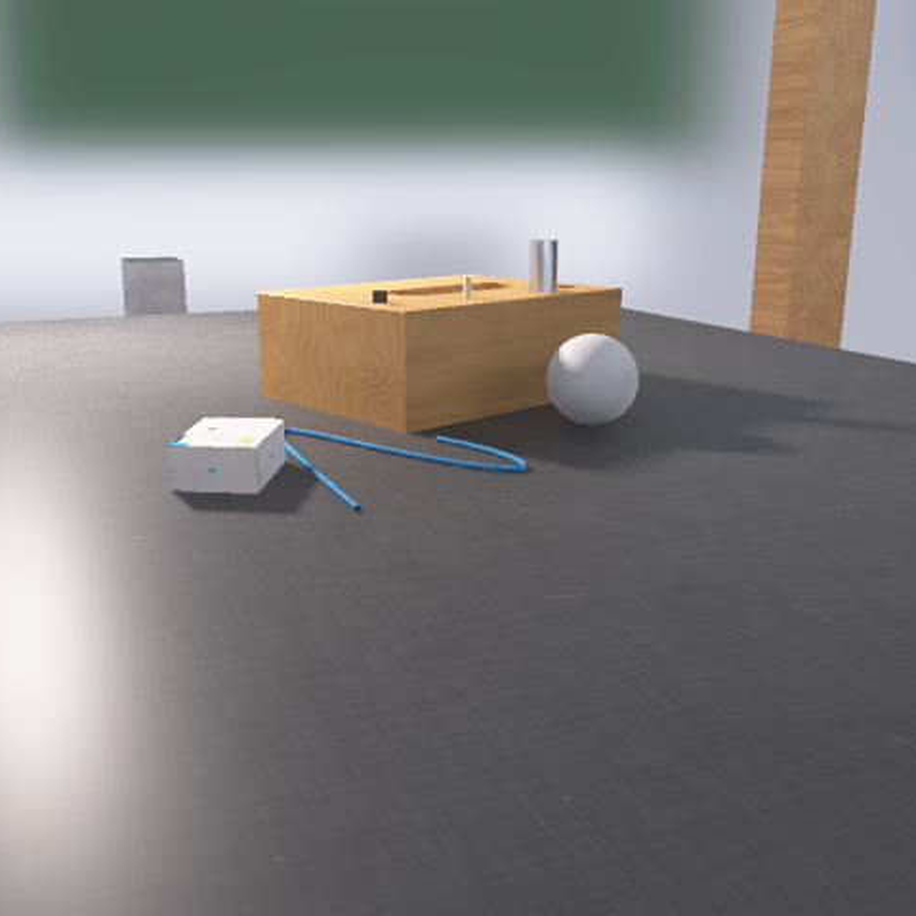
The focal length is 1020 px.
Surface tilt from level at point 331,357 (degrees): 90
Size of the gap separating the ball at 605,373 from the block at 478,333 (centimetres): 3
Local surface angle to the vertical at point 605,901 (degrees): 90
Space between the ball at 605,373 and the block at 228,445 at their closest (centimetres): 17
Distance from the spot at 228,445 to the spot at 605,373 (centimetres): 24
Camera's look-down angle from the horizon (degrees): 15
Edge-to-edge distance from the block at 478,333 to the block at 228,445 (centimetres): 9
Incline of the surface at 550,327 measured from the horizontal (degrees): 90
